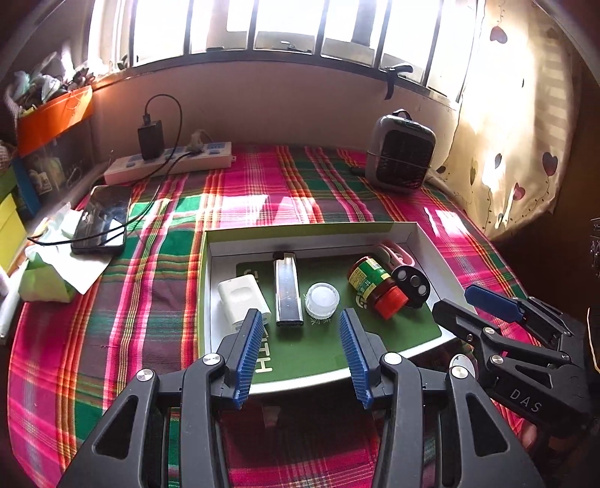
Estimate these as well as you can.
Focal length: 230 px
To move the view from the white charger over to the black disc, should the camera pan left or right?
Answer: right
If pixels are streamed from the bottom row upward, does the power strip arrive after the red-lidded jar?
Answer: yes
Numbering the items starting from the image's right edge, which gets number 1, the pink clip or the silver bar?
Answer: the pink clip
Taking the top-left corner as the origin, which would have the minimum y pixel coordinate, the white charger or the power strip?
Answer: the power strip
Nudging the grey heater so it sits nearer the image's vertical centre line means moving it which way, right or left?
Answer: left
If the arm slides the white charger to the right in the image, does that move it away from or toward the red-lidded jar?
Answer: toward
